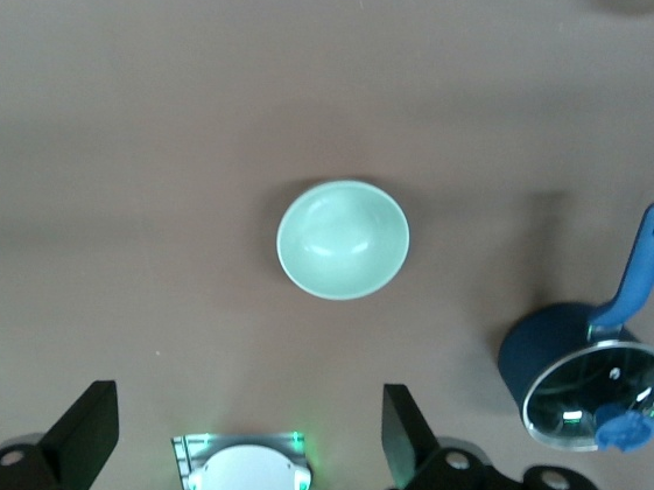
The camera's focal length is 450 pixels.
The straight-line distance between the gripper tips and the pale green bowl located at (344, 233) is 35 cm.
